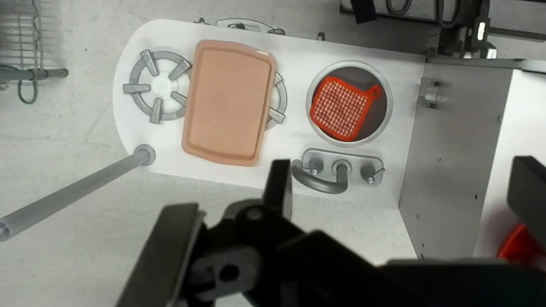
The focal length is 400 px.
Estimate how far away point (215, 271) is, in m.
0.112
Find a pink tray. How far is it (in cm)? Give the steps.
Position in the image: (228, 103)
Edge pixels: (219, 162), (238, 43)
Size in pixels = sqrt((238 - 219)^2 + (162 - 43)^2) = 121 px
Physical size ≈ 23.1 cm
Depth = focal length * physical size / size in pixels = 400 * 23.1 / 121 = 76.4 cm
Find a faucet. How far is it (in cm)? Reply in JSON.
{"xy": [341, 173], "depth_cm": 73.4}
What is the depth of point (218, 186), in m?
1.318
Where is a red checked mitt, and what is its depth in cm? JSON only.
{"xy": [341, 108], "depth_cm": 79.5}
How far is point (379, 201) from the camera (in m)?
0.808
